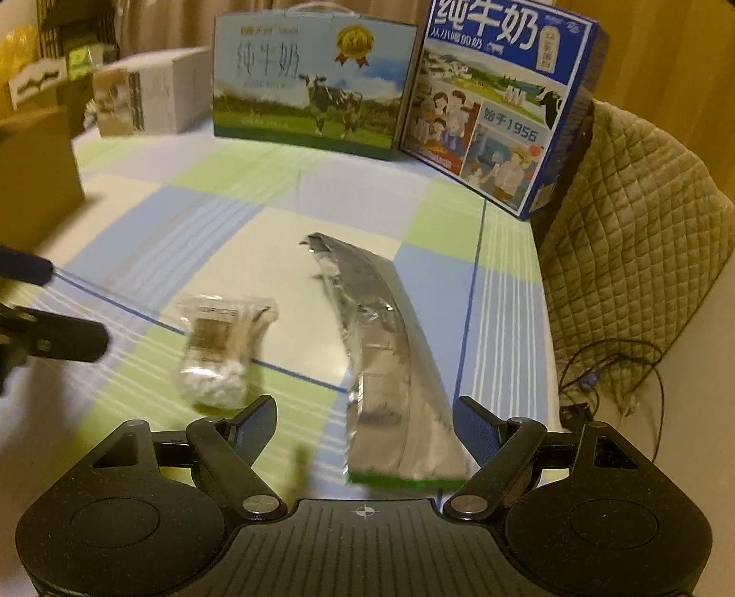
Operator: Relative to the camera, is pixel (85, 368) nearer than pixel (654, 440)?
Robot: Yep
Operator: Find the distance between pixel (459, 282) and the camera. Report lengths in m. Number only.
Robot: 0.31
Operator: What's the distance from my viewpoint to pixel (112, 132)? Report lengths in m. Number only.
Robot: 0.45
Operator: I need to know which of pixel (214, 259) and pixel (287, 328) is farther from the camera.
Robot: pixel (214, 259)
Operator: Please report the distance between the lens and pixel (93, 275). Report lengths in m. Number only.
Robot: 0.25
Operator: What's the spatial distance between pixel (85, 368) and pixel (112, 132)? Report lengths in m. Number only.
Robot: 0.50
